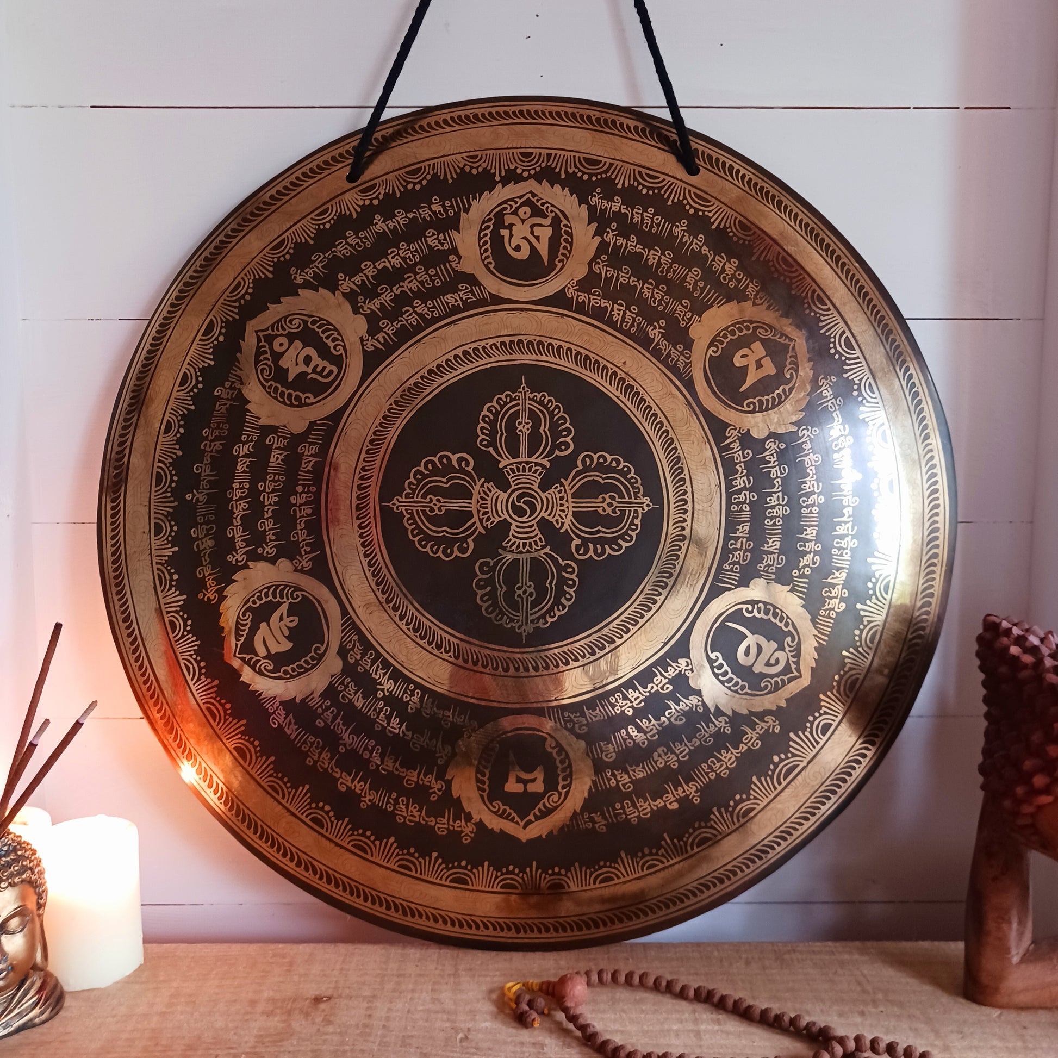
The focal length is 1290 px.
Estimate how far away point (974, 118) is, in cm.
78.7
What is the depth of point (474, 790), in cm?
76.8
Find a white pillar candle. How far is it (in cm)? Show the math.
Pixel: (92, 901)
Opposite edges: (92, 816), (92, 987)
Size in the image = 987 - 816 = 171 px
Real size: about 9.9 cm
Distance = focal length * real size / size in the image = 1290 * 9.9 / 171 = 74.7 cm
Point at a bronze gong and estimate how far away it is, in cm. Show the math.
Pixel: (525, 524)
Opposite edges: (106, 562), (950, 486)
Size in the image = sqrt((950 - 106)^2 + (562 - 486)^2) = 847 px
Real size: about 50.5 cm
Distance = focal length * real size / size in the image = 1290 * 50.5 / 847 = 76.9 cm
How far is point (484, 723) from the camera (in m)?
0.77
